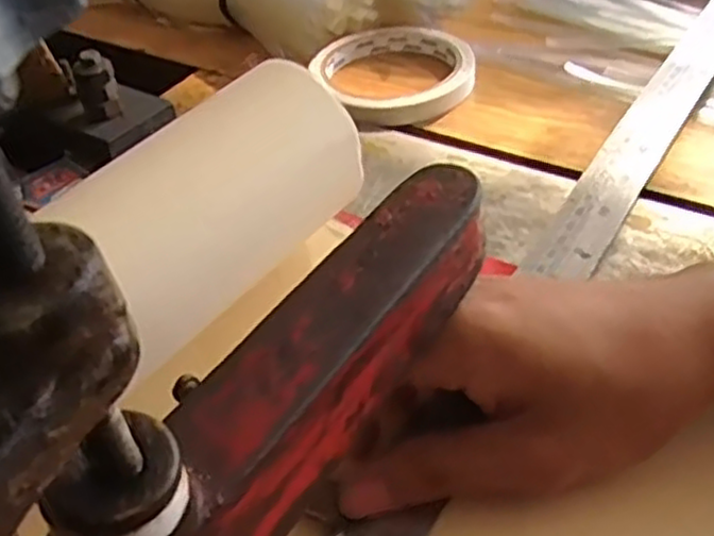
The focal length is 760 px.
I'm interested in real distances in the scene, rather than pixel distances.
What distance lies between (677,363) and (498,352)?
0.05 m

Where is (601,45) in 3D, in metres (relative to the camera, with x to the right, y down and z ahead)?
(0.147, -0.134, 0.456)

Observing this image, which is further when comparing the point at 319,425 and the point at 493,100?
the point at 493,100

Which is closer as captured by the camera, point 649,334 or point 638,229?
point 649,334

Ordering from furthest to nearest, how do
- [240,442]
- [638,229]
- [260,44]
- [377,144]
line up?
[260,44], [377,144], [638,229], [240,442]

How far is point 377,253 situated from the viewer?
0.633 ft

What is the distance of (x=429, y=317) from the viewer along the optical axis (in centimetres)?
20.4

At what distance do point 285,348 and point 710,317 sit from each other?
0.13 meters

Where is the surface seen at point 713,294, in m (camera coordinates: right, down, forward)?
(0.108, 0.008, 0.230)

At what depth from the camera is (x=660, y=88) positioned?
0.40m

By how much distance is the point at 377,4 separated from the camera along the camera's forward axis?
0.49m

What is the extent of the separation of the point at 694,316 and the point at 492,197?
14.9 centimetres

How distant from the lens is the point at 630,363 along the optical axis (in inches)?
8.53

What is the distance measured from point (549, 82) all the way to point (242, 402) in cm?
33.6

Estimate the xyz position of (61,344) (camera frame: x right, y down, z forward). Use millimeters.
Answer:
(-37, 10, 95)

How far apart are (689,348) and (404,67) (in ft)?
0.96

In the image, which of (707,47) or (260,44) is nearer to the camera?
(707,47)

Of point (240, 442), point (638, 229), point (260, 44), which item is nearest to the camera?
point (240, 442)

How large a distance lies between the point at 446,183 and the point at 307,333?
0.214 ft

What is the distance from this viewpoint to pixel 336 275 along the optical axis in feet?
0.62

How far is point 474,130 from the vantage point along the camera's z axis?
40.3cm

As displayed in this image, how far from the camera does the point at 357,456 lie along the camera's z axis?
0.846ft

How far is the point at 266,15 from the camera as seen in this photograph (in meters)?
0.47
